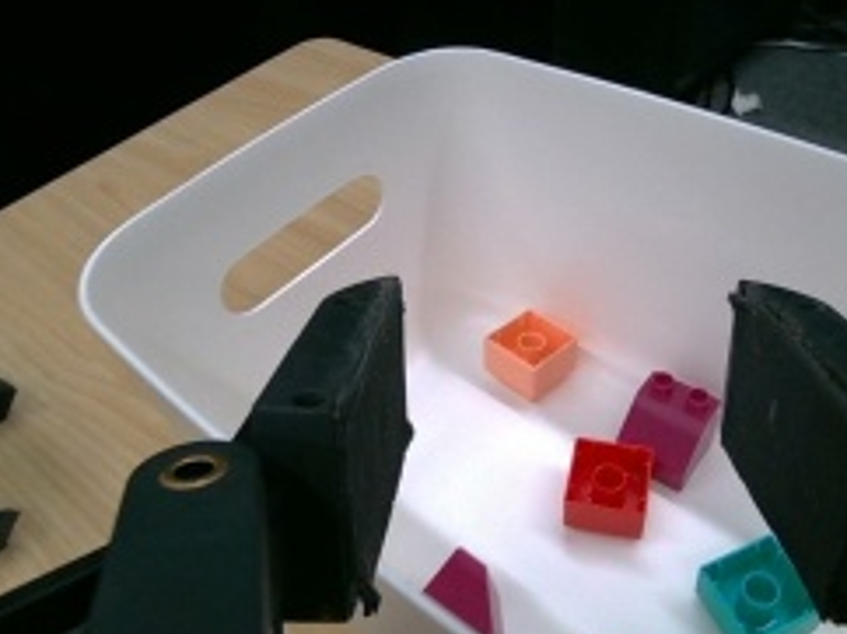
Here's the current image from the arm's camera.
> narrower than 50 millimeters, one of the toy bricks? (Y/N)
Y
> What is the distance between the camera and the toy bricks?
309 millimeters
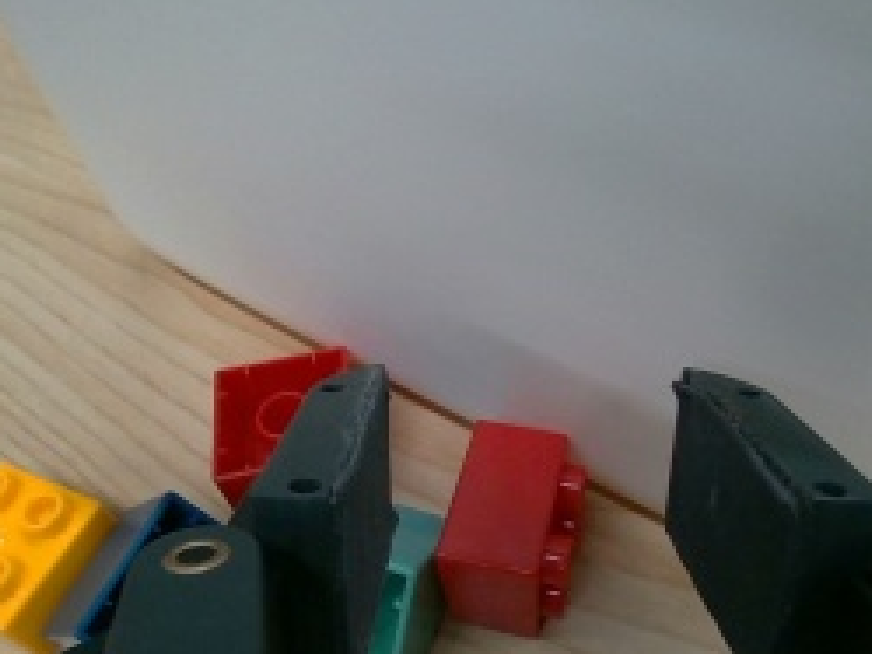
> What is the distance between the camera and the studded red brick?
140 millimeters
